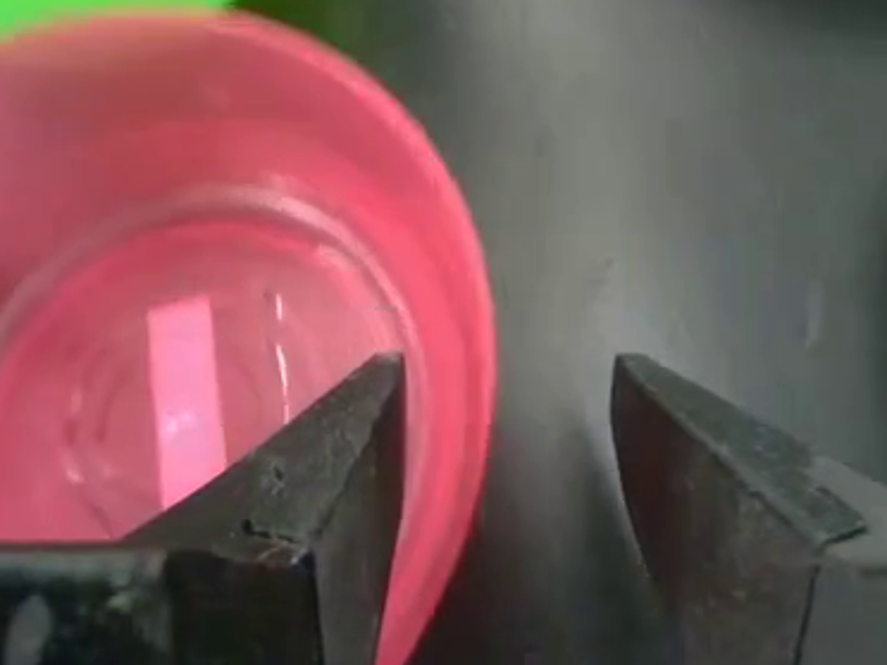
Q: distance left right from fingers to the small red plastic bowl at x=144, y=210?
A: left: 7.1cm
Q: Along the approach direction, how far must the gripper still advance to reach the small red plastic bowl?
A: 5.5cm
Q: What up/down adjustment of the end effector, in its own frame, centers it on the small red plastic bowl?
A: up: 0.9cm
